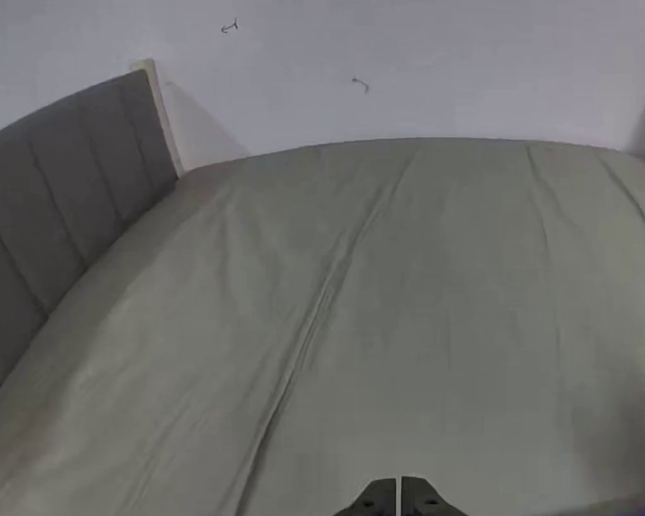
Can you tell me which is farther away, pixel x=159, y=506 or pixel x=115, y=384?
Answer: pixel x=115, y=384
is pixel x=429, y=477 more distant from the lens than pixel x=300, y=203
Answer: no
I want to know how far pixel x=429, y=477 is from pixel x=300, y=203. I need it in centimetres. Leave out the unit.
Answer: 54.9
By how much does the camera's distance to pixel x=182, y=215 exceed its distance to pixel x=494, y=174? I need it in centimetres. Leave out the unit.
Answer: 10.7
Could you work out the distance between pixel x=231, y=201 and pixel x=494, y=174? I need it in centimetres. Leave out the unit.
Answer: 55.4
Say how far pixel x=115, y=384 is from pixel x=159, y=506. I need it in centimetres. Leave out the unit.
Answer: 18.6
Checking: how far is pixel x=231, y=201 from my camera right now? I need it in centimetres. Leave out the unit.
Answer: 78.2
